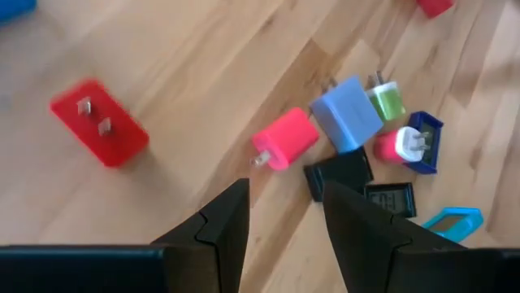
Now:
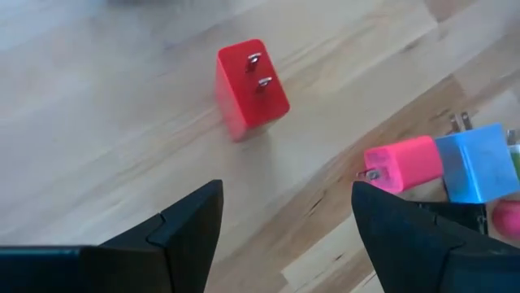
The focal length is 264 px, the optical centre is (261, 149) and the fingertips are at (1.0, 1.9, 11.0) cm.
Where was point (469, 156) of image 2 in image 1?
[338, 112]
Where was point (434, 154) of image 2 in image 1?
[305, 123]
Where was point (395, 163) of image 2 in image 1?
[274, 144]
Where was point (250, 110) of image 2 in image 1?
[107, 152]
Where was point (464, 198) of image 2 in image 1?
[346, 147]
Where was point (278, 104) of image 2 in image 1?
[134, 139]
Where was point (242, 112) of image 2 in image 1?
[99, 157]
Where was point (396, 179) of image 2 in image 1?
[280, 156]
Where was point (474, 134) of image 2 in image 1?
[338, 92]
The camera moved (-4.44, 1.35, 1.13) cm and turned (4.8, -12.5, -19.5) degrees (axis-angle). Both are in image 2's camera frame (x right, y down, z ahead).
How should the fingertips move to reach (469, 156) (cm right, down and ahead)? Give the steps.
Match in image 1: (338, 112)
Lens distortion: small
With the camera's turn undone = (338, 112) rotated by (-4.8, 12.5, 19.5) degrees = (409, 172)
Disparity in x = 409 - 469 = -60 px
Pixels from centre = 409 - 261 = 148 px
Depth = (focal length * move right - pixels from centre * move ahead) / disparity = (264 * (-4.44) - 148 * 1.13) / (-60) = (-1172.16 - 167.24) / (-60) = -1339.4 / (-60) = 22.3 cm
Right of the camera ~ 17.8 cm
Down from the camera ~ 0.6 cm
Offset = (right, down, depth) - fingertips = (17.8, 0.6, 22.3) - (1.0, 1.9, 11.0) = (16.8, -1.3, 11.3) cm
Is that point where the fingertips would close? no
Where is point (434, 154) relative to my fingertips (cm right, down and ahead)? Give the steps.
Match in image 1: (305, 123)
Lens distortion: small
With the camera's turn undone = (305, 123) rotated by (-4.8, 12.5, 19.5) degrees = (369, 171)
Disparity in x = 369 - 434 = -65 px
Pixels from centre = 369 - 261 = 108 px
Depth = (focal length * move right - pixels from centre * move ahead) / disparity = (264 * (-4.44) - 108 * 1.13) / (-65) = (-1172.16 - 122.04) / (-65) = -1294.2 / (-65) = 19.9 cm
Right of the camera = (x - centre x) * depth / focal length = (434 - 261) * 19.9 / 264 = 13.0 cm
Down from the camera = (y - centre y) * depth / focal length = (154 - 149) * 19.9 / 264 = 0.4 cm
Offset = (right, down, depth) - fingertips = (13.0, 0.4, 19.9) - (1.0, 1.9, 11.0) = (12.0, -1.5, 8.9) cm
Is that point where the fingertips would close? no
